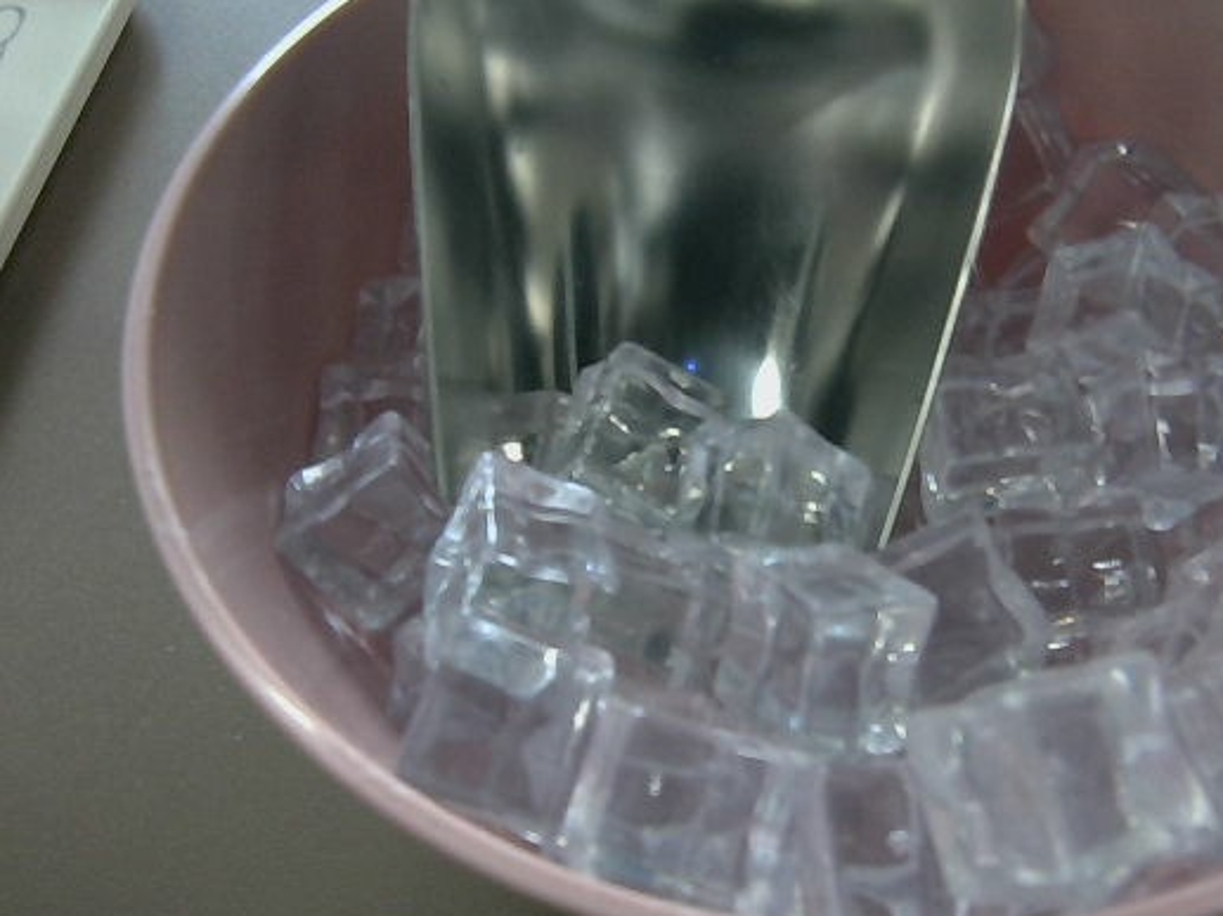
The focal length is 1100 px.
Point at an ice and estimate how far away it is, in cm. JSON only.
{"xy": [365, 514], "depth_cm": 18.5}
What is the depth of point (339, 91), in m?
0.195
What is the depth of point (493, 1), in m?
0.195
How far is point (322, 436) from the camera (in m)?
0.195
